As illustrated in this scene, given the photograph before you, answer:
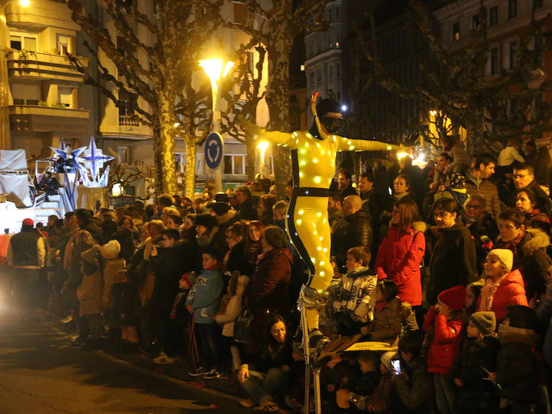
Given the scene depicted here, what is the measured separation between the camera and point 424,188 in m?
12.4

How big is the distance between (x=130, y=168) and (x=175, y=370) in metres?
39.0

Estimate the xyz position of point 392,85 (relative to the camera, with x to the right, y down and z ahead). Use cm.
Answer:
(355, -369, 2379)

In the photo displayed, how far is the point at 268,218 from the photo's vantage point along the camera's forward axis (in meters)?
11.9

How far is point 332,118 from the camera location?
782 cm

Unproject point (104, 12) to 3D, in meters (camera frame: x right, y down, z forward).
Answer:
(-10.36, -11.78, 47.30)

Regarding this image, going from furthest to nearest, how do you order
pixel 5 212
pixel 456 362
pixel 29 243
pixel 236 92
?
1. pixel 236 92
2. pixel 5 212
3. pixel 29 243
4. pixel 456 362

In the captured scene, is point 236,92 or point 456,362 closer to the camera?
point 456,362

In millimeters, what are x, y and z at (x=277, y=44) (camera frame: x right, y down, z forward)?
(20, -3045, 14633)

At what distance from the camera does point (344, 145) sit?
26.7 ft

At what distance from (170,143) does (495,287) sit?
18.0 metres

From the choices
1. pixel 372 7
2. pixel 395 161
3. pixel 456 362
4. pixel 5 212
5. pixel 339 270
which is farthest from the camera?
pixel 372 7

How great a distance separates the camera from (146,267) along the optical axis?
11.5 meters

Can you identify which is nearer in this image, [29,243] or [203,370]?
[203,370]

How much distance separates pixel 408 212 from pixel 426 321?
168 centimetres

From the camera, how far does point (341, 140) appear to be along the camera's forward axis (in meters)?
8.08

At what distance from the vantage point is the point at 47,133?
45.6m

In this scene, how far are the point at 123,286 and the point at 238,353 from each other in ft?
10.4

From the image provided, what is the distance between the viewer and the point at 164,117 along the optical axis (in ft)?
77.0

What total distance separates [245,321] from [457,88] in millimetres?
17807

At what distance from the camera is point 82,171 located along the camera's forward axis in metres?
27.0

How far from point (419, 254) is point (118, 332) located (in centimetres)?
599

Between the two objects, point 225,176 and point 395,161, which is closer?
point 395,161
